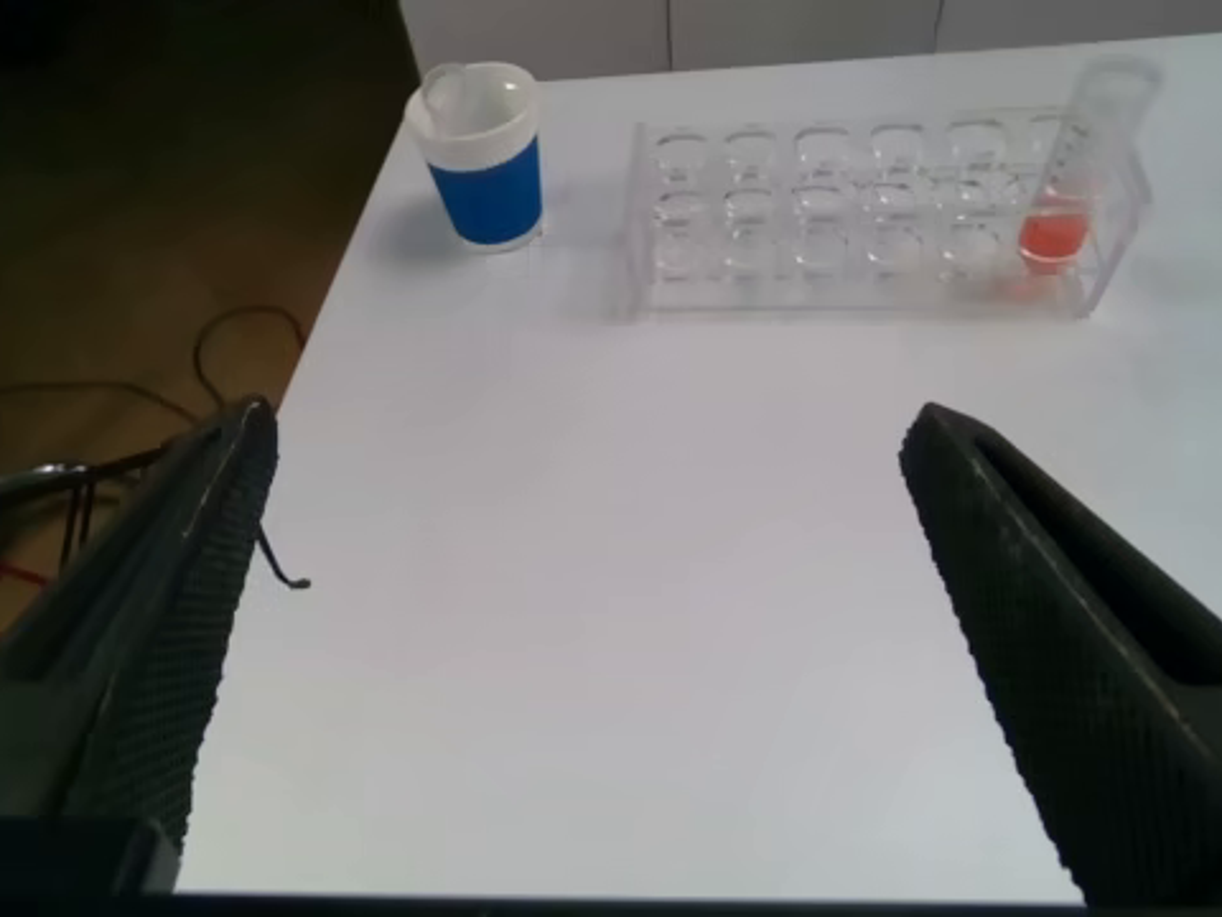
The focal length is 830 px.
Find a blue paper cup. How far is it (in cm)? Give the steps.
Location: (472, 118)
Edge pixels: (471, 64), (476, 248)
Size in the image = √((476 - 471)² + (248 - 64)²) = 184 px
Real size ≈ 10.7 cm
Depth = focal length × real size / size in the image = 830 × 10.7 / 184 = 48.3 cm
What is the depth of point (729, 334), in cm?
45.3
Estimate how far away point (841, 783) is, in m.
0.317
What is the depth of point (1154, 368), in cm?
39.2
